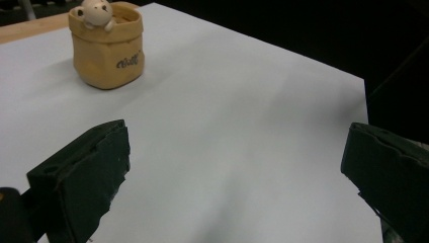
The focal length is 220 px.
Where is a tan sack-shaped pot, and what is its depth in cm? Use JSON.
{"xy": [107, 55], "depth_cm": 24.2}
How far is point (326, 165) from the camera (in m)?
0.246
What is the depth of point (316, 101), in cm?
34.2
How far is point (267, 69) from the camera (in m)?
0.391
